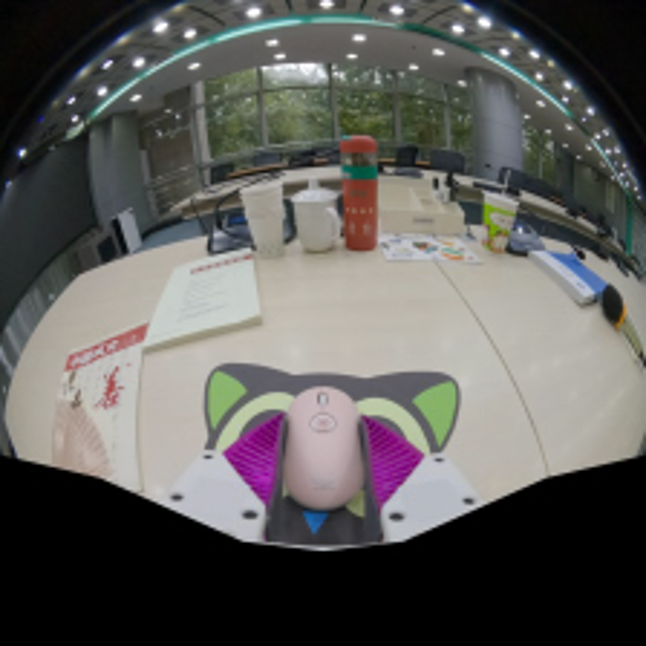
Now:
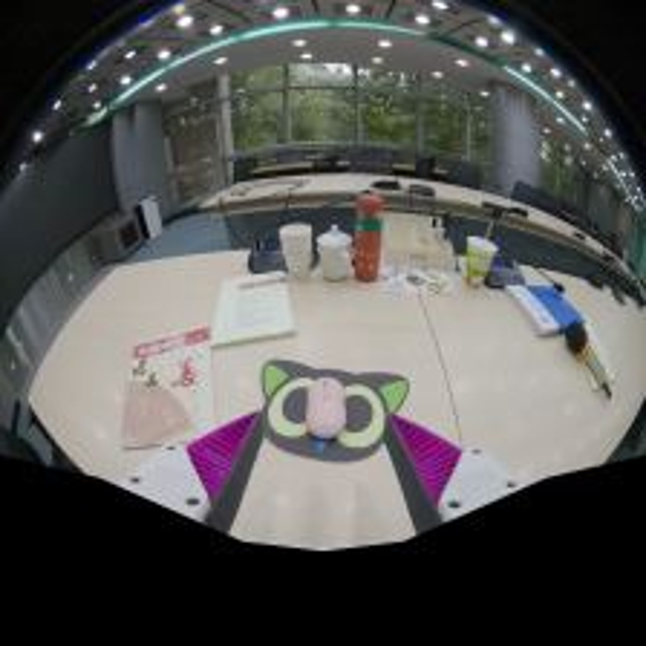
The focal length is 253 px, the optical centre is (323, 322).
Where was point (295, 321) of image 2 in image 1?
[262, 304]
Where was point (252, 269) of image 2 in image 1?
[211, 250]
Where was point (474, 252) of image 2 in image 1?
[494, 206]
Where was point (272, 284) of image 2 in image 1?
[234, 262]
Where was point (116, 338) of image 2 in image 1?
[60, 349]
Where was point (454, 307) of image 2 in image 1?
[482, 274]
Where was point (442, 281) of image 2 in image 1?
[458, 247]
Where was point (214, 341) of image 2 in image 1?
[148, 342]
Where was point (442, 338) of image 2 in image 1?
[483, 313]
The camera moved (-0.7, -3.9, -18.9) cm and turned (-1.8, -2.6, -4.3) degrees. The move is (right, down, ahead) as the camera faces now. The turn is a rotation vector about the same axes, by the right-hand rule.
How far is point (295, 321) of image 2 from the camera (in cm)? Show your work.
Match in image 1: (262, 304)
Lens distortion: small
Without the rotation = (262, 304) rotated by (1.8, 2.6, 4.3) degrees = (276, 292)
Shift in y = 292 − 321 = -29 px
Pixels from centre = 292 − 322 = -30 px
Depth = (focal length × move down − pixels from centre × move ahead) ÷ shift = (253 × (-3.9) − (-30) × (-18.9)) ÷ (-29) = (-986.7 − 567) ÷ (-29) = -1553.7 ÷ (-29) = 53.6 cm
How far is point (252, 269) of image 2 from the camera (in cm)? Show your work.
Match in image 1: (211, 250)
Lens distortion: too large to triangulate
Depth ≈ 70.7 cm
